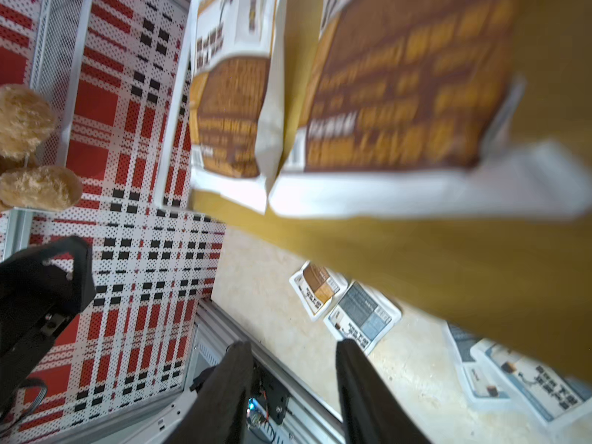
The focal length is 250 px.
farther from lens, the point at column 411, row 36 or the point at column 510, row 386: the point at column 510, row 386
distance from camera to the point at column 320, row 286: 48.7cm
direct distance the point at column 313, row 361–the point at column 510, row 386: 30.8cm
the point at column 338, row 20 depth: 8.6cm
